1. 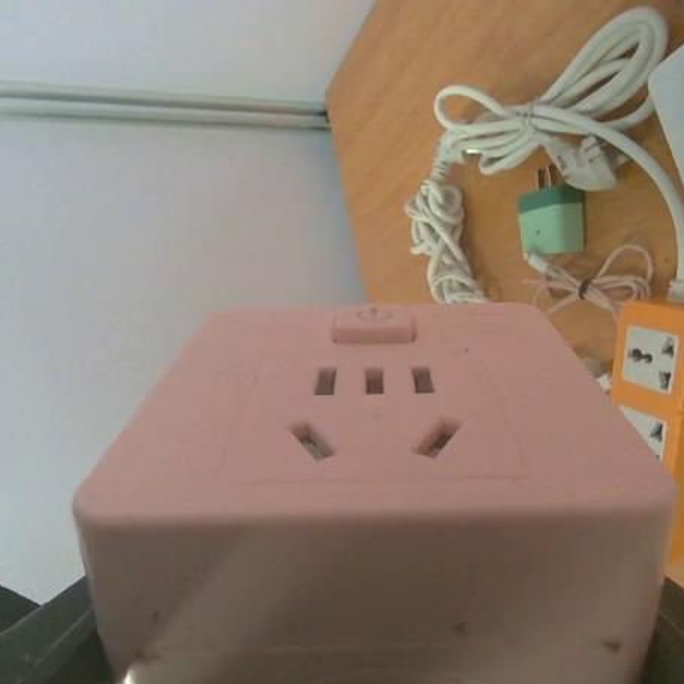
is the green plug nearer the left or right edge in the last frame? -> right
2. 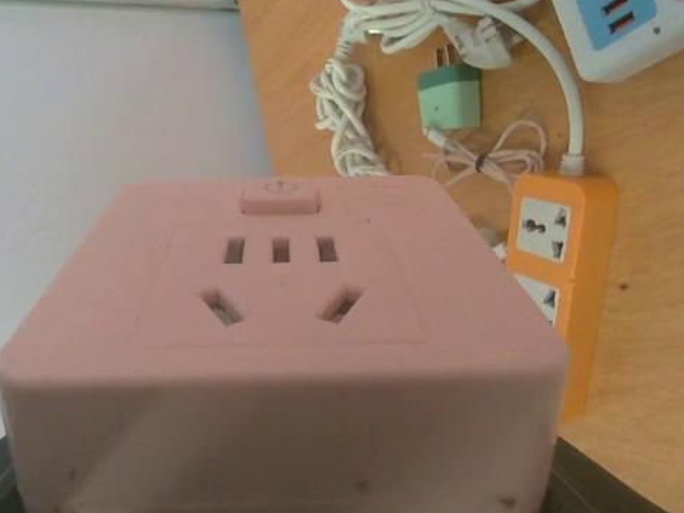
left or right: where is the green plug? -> right
